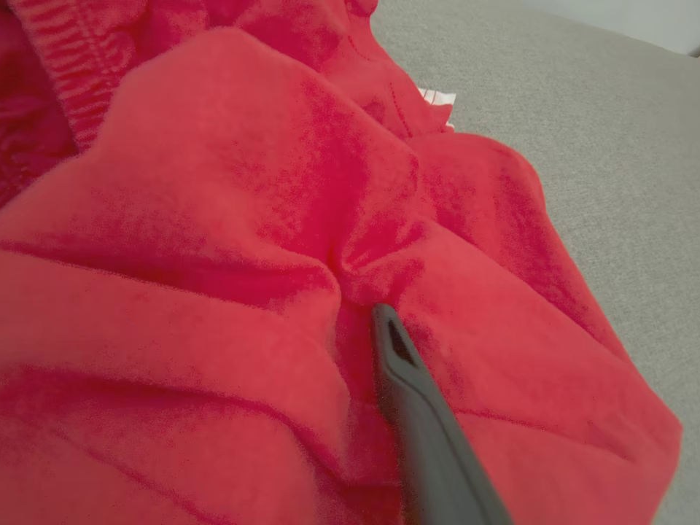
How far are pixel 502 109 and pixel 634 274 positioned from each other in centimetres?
11.2

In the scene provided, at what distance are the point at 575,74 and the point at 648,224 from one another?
112 millimetres

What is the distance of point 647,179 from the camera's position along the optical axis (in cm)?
22.0

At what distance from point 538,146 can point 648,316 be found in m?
0.104

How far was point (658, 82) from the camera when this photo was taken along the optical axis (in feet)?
0.915

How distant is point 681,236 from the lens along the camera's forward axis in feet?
0.684

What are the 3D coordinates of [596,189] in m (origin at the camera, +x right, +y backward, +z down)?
(0.135, -0.202, -0.040)

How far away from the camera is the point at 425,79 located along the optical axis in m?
0.196

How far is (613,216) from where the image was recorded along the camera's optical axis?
19.7cm

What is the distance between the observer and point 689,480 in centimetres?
14.8

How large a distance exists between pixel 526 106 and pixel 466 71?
4.0 cm

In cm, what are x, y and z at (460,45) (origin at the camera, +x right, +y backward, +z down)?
(6.4, -21.8, -12.7)

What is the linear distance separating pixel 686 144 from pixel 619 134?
0.219ft

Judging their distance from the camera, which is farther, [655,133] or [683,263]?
[655,133]

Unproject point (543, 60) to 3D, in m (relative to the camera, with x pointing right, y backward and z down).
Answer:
(0.124, -0.239, -0.129)

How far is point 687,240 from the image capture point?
0.685 ft

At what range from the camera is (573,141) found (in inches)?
8.35

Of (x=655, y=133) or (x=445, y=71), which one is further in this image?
(x=655, y=133)

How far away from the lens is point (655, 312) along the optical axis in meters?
0.180

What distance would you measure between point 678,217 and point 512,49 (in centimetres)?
14.3
